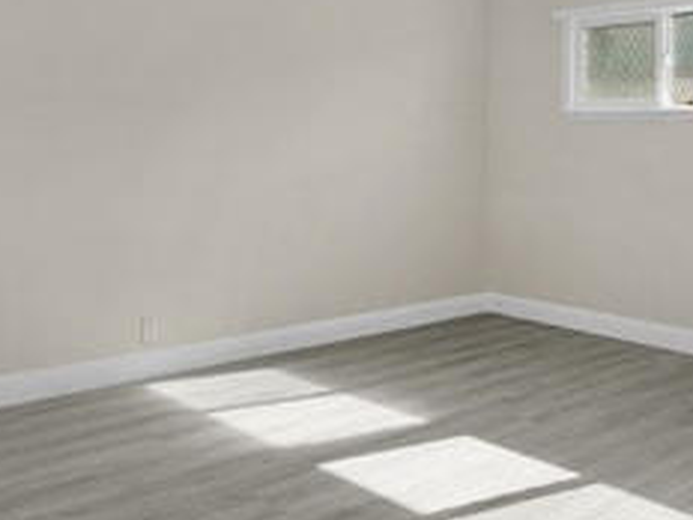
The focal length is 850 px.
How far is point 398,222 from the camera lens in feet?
18.9

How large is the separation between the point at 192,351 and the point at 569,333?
94.8 inches

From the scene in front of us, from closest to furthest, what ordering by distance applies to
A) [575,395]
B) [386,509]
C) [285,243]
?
[386,509] < [575,395] < [285,243]

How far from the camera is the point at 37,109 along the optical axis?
420cm

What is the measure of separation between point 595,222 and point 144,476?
332 centimetres

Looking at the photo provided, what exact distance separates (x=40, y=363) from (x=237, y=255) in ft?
3.90

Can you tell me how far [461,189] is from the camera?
6.08 meters

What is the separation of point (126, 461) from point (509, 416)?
1666 millimetres

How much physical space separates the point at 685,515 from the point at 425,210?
321 cm

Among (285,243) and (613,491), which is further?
(285,243)

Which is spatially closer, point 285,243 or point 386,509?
point 386,509

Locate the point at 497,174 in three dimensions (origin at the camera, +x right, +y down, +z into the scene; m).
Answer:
(1.11, -0.64, 6.13)

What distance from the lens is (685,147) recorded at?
195 inches

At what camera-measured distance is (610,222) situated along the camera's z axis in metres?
5.40

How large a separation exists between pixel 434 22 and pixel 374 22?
536mm

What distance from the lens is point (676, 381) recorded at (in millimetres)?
4500

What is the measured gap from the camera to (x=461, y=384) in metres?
4.54

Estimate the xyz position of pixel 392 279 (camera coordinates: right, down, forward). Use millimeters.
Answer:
(330, 103, 5776)

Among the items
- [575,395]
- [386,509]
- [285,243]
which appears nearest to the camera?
[386,509]

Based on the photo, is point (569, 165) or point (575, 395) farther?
point (569, 165)

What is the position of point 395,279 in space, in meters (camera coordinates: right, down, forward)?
(0.35, 0.10, 5.79)

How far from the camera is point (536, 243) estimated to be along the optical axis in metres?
5.92

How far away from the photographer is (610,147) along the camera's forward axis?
535 centimetres
